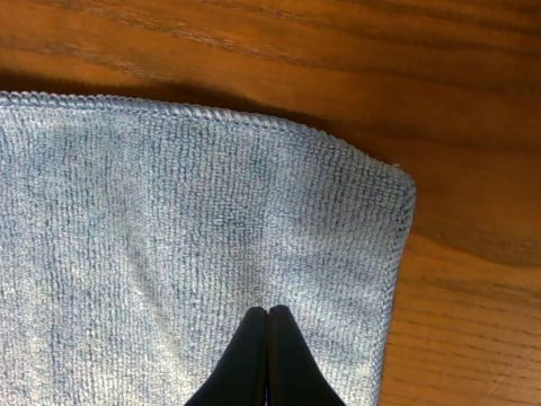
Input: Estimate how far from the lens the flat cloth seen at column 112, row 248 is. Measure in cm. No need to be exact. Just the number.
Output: 13
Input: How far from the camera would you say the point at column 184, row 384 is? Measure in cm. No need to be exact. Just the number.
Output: 14
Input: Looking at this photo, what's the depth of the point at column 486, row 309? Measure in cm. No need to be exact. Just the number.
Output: 13
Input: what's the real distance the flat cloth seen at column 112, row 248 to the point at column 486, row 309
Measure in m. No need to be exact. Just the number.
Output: 0.13
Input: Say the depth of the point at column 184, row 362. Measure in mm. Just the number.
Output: 138
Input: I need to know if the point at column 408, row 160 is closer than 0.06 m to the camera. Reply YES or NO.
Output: NO
